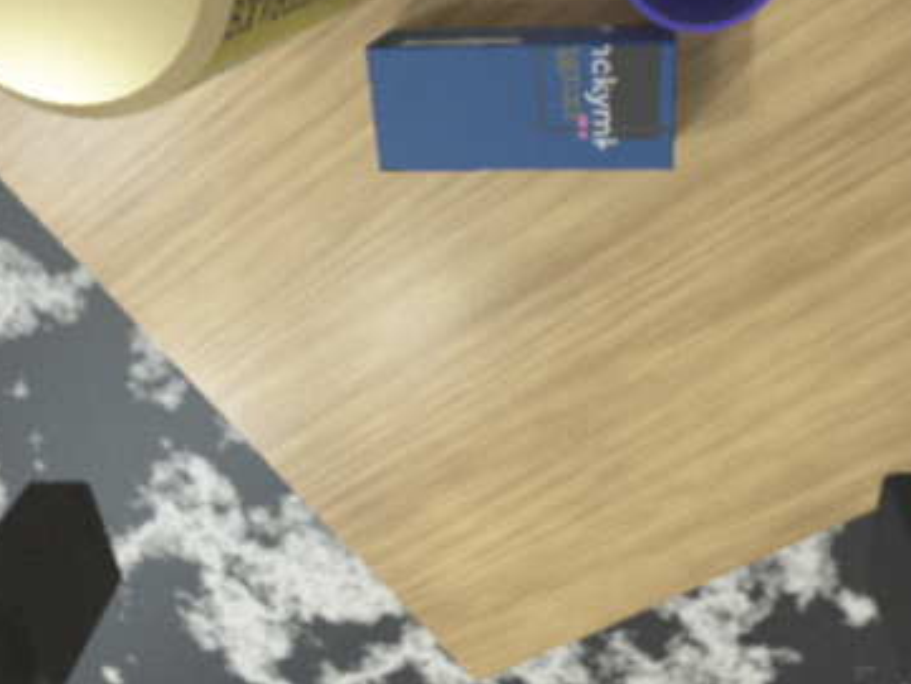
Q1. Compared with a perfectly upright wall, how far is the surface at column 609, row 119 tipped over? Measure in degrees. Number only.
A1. 90

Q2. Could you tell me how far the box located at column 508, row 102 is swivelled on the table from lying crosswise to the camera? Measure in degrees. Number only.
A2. 5

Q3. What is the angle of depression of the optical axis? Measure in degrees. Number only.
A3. 60

